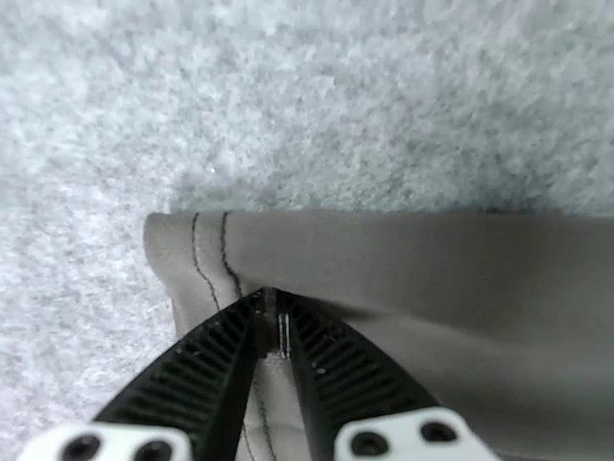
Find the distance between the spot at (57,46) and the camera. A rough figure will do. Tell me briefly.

About 9 cm from the camera.

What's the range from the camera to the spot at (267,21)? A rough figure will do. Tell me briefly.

Maybe 9 cm.

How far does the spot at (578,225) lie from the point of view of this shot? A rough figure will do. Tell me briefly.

11 cm.

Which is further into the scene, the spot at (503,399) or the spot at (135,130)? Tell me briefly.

The spot at (503,399) is farther.

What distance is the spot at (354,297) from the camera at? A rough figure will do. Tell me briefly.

Roughly 12 cm.

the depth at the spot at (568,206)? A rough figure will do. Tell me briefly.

Approximately 11 cm.

